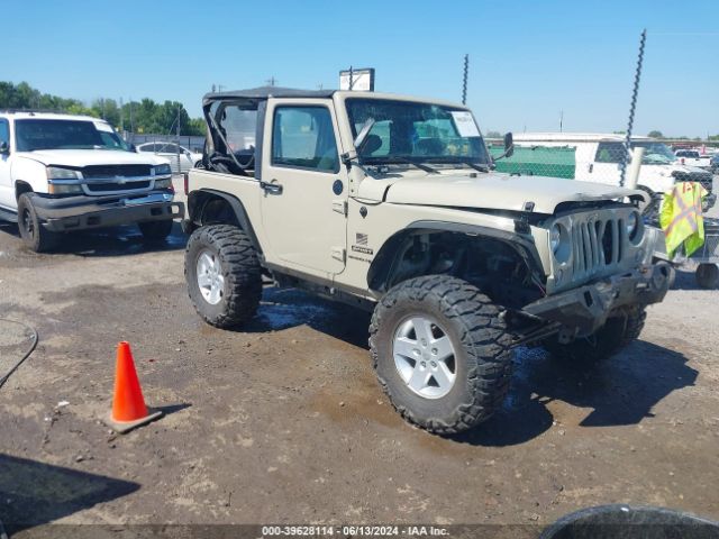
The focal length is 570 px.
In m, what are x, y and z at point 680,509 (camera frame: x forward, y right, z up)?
(3.04, 1.71, -1.28)

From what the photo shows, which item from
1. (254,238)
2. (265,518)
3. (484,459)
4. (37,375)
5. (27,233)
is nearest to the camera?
(265,518)

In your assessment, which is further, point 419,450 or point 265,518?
point 419,450

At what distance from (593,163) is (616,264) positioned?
965 centimetres

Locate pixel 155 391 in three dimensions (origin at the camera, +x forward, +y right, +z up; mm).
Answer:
(4219, -1505, -900)

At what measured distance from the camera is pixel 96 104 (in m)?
49.4

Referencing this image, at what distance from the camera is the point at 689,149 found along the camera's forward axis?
34719 mm

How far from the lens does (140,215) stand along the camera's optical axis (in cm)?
851

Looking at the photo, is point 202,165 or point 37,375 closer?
point 37,375

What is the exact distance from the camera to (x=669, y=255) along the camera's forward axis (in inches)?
282

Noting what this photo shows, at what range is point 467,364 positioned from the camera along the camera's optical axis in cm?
341

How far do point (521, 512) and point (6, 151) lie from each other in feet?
29.7

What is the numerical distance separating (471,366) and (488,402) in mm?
239

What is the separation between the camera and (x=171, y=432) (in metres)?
3.64

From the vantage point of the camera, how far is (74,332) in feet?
17.6

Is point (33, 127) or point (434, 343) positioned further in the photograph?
point (33, 127)

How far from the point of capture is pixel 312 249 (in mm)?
4617

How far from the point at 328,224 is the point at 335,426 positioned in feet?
5.03

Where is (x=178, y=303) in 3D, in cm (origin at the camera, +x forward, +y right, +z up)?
(639, -203, -38)

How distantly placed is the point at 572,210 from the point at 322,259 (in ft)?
6.26

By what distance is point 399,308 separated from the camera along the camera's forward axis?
12.5 feet

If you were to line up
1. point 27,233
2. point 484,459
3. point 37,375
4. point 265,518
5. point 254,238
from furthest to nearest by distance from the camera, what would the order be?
point 27,233 > point 254,238 > point 37,375 > point 484,459 > point 265,518

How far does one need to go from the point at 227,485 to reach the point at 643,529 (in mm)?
2080
